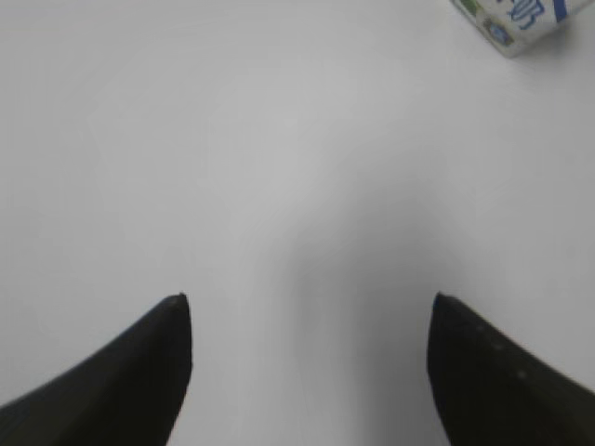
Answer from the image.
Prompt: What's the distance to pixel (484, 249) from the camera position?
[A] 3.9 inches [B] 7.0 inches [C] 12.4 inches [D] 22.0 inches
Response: C

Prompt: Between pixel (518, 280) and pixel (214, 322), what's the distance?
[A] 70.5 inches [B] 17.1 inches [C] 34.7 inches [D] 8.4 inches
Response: D

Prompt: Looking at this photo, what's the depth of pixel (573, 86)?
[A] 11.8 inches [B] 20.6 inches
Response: A

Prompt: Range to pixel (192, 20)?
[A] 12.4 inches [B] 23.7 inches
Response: A

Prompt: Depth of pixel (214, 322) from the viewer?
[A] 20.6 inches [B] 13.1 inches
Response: B

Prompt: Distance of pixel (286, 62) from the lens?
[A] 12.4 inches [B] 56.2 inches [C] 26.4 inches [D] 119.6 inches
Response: A

